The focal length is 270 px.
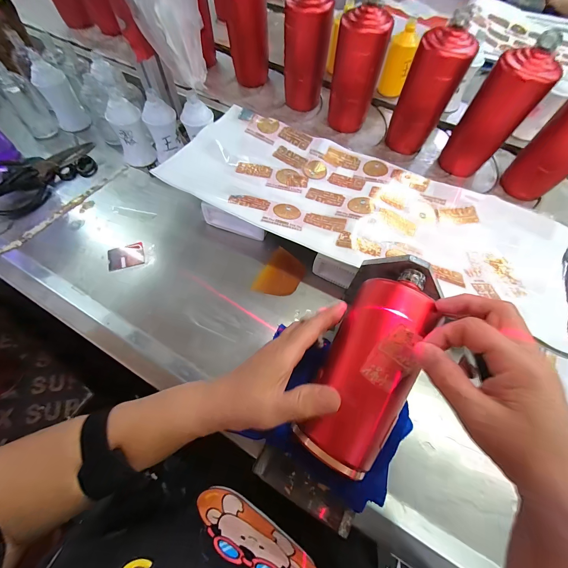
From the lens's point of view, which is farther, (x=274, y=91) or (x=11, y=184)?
(x=274, y=91)

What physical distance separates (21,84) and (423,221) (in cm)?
73.7

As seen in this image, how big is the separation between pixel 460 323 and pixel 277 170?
36.9 centimetres

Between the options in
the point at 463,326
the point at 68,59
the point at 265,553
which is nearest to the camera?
the point at 463,326

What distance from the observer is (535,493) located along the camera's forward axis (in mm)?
153

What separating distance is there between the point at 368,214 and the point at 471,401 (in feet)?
0.968

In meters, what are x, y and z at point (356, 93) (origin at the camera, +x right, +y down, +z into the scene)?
(0.134, -0.351, 0.491)

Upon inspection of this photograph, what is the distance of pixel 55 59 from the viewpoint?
0.504 m

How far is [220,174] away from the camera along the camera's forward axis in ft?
1.422

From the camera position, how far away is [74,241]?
0.448 meters

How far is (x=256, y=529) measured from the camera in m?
0.249

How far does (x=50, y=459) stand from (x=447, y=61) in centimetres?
66.5

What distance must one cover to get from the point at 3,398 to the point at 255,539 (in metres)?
0.479

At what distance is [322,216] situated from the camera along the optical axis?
0.401 meters

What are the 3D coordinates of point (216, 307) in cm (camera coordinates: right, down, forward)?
(-9.3, 3.3, 37.1)

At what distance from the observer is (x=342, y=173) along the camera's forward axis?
456mm

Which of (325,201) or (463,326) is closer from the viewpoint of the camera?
(463,326)

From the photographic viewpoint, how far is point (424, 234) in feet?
1.307

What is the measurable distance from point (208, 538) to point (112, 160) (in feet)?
1.933

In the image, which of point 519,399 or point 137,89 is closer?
point 519,399

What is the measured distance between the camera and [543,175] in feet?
1.459

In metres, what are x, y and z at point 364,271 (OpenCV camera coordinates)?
(0.098, -0.015, 0.324)

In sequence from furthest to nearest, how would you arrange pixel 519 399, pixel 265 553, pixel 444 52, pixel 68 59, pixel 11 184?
pixel 68 59 → pixel 11 184 → pixel 444 52 → pixel 265 553 → pixel 519 399
